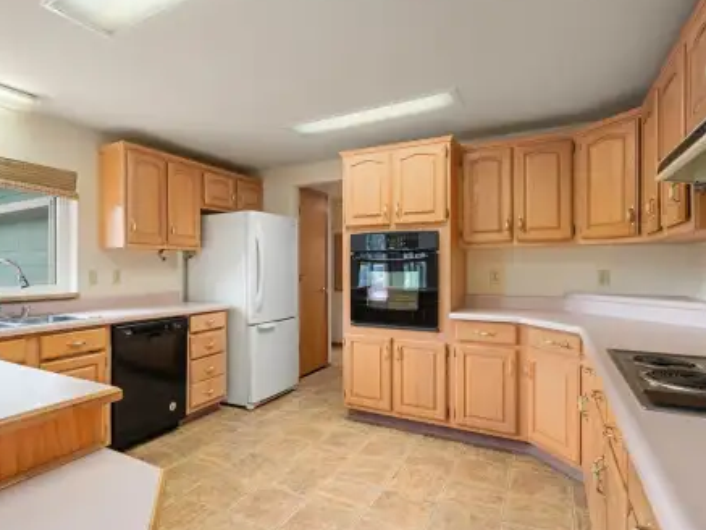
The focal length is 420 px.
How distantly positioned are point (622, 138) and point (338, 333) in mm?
4814

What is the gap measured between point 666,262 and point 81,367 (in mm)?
3856

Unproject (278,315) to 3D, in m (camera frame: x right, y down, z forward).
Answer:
(-0.72, 0.48, 3.84)

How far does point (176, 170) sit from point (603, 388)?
3.32 m

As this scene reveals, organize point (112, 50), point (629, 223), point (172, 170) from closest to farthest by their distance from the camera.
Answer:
point (112, 50)
point (629, 223)
point (172, 170)

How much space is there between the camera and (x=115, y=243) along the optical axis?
3076 mm

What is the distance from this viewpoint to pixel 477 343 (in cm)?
293

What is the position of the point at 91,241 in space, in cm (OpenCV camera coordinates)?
(-206, -18, 308)

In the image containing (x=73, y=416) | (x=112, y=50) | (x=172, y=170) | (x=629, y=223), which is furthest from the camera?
(x=172, y=170)

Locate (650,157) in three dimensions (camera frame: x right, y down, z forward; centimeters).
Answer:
(157, -57, 238)

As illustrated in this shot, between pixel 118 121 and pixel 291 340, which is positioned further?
pixel 291 340

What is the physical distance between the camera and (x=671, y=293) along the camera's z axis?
9.70 feet

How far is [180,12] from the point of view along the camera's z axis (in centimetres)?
173

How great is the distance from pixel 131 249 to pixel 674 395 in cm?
346

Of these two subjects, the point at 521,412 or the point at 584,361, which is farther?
the point at 521,412

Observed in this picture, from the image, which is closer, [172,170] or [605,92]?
[605,92]

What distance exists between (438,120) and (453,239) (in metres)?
0.91

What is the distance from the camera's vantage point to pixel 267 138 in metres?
3.49

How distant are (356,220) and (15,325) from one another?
7.81 ft

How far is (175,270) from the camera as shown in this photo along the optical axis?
12.5ft

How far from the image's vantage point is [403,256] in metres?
3.17

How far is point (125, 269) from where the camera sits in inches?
132

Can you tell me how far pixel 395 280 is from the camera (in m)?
3.20
